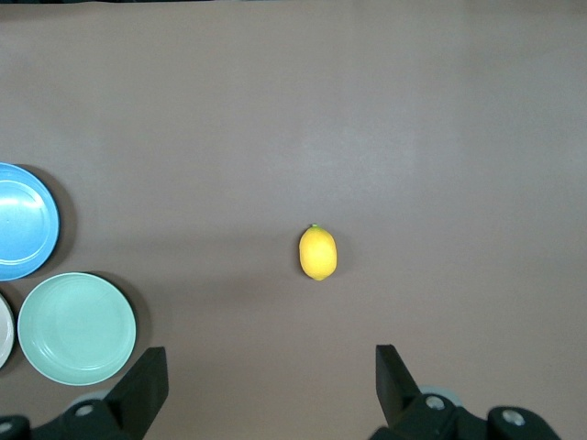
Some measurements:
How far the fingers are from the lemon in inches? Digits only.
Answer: 16.2
